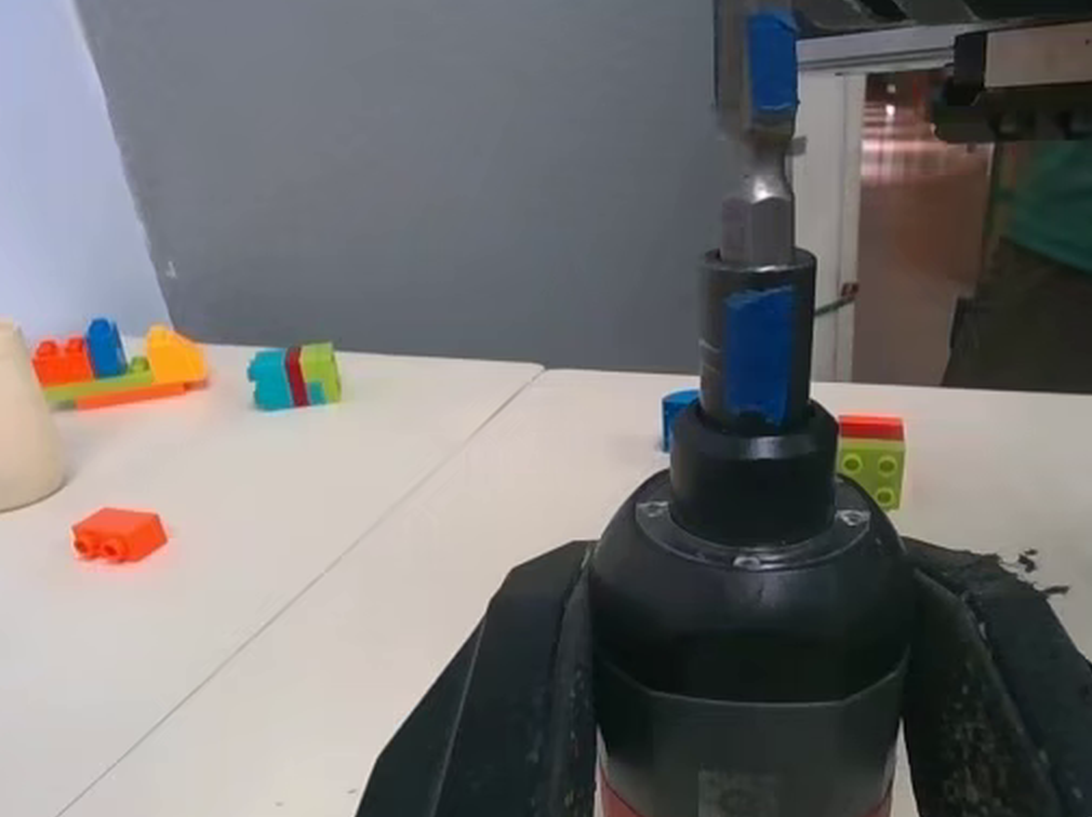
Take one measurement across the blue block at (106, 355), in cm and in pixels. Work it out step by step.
True size ≈ 3.9 cm
Edges: (97, 318), (112, 377)
Apparent size = sqrt((112 - 97)^2 + (377 - 318)^2) = 61 px
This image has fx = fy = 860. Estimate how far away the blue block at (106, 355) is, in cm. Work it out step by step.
Distance from the camera = focal length * true size / apparent size = 860 * 3.9 / 61 = 55.0 cm
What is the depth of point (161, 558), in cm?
38.6
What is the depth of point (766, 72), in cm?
7.0
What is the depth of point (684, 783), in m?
0.084
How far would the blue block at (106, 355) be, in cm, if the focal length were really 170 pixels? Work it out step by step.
Distance from the camera = focal length * true size / apparent size = 170 * 3.9 / 61 = 10.9 cm
